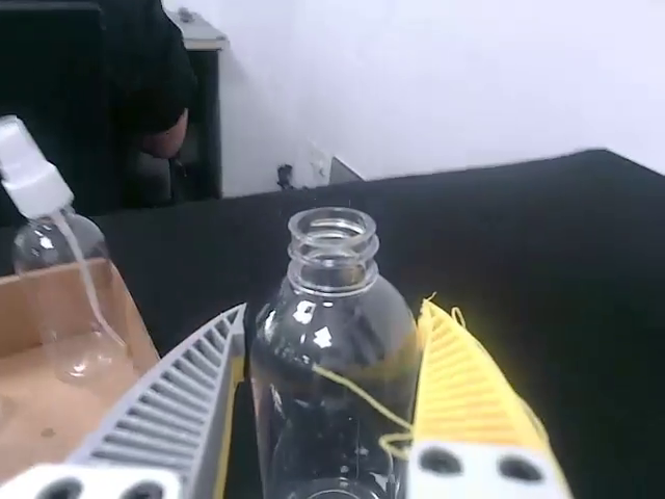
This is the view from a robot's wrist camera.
Query: Find the depth of the spot at pixel (195, 430). In cm, please. Reply in plain English.
Result: The z-distance from the camera to the spot at pixel (195, 430) is 9 centimeters.
Query: From the viewpoint of this shot, is the spot at pixel (572, 424) under 14 centimeters away?
Result: no
Query: How far are the spot at pixel (572, 424) and the spot at pixel (576, 469) from each other? In cm, please. Reply in plain English.
Result: The spot at pixel (576, 469) lies at a distance from the spot at pixel (572, 424) of about 4 centimeters.
Query: Range to the spot at pixel (555, 362)? In cm, please. Reply in plain English.
Result: In this image, the depth of the spot at pixel (555, 362) is roughly 38 centimeters.
Query: need distance the spot at pixel (603, 456) to the spot at pixel (121, 456)
In cm, please. Reply in plain English.
Result: Measured point to point, the spot at pixel (603, 456) and the spot at pixel (121, 456) are 31 centimeters apart.
Query: i need the depth for the spot at pixel (576, 469)
In cm, please. Reply in plain English.
Result: The depth of the spot at pixel (576, 469) is 28 centimeters.
